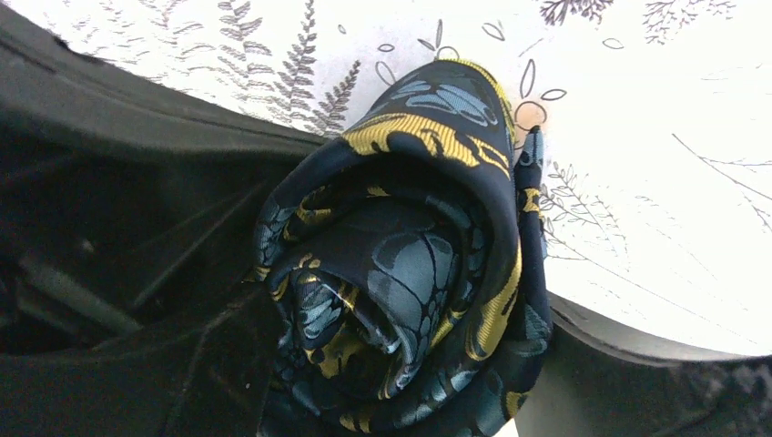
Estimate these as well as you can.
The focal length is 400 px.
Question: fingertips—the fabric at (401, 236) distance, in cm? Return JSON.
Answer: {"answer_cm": 5.8}

